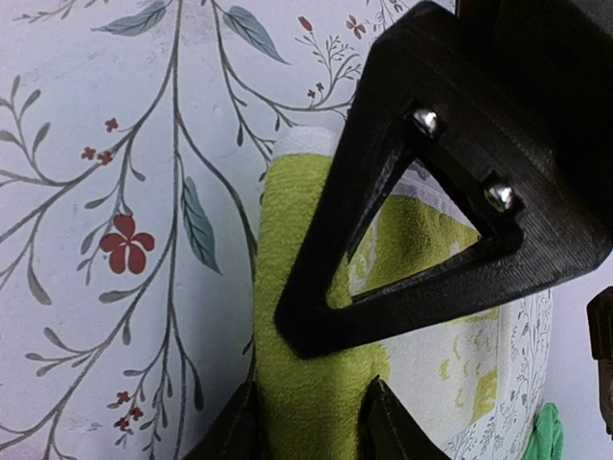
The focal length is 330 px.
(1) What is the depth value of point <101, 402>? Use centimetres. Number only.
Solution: 6.8
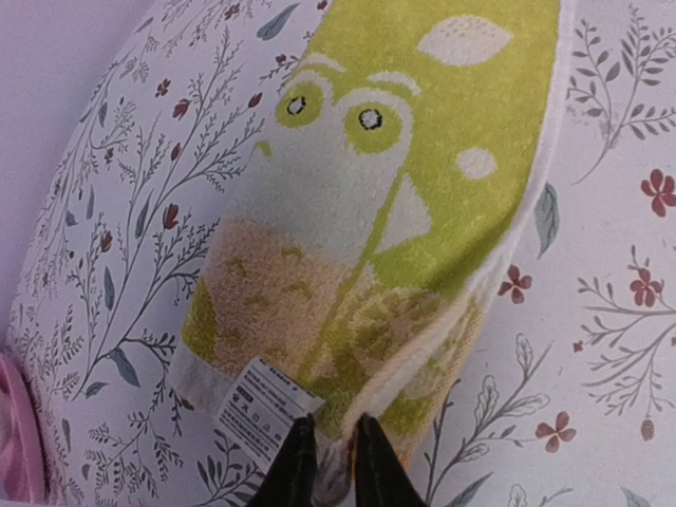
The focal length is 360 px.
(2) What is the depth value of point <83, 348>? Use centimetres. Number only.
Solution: 21.5
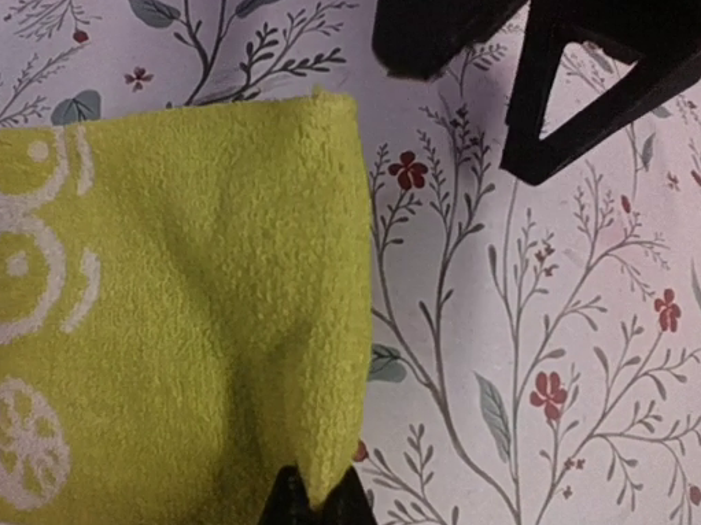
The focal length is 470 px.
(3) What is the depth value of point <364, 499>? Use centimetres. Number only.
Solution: 7.8
